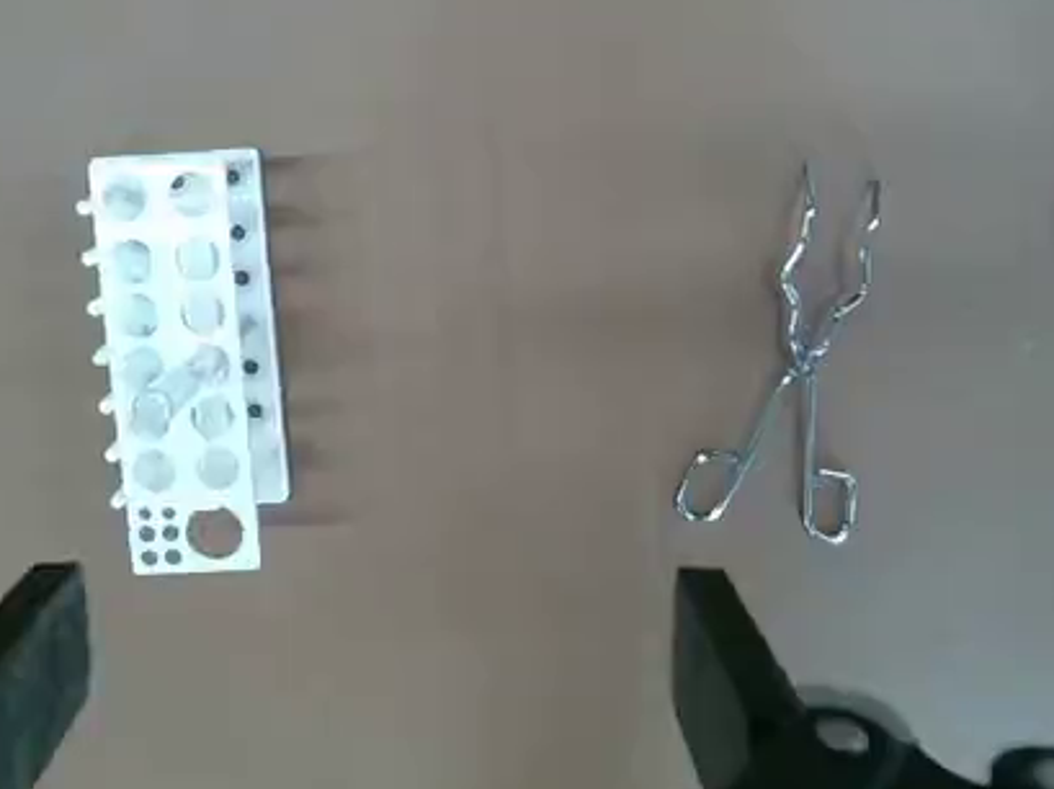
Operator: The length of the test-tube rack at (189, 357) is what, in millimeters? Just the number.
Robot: 225
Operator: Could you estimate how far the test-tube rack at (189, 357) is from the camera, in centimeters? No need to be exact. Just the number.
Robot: 52
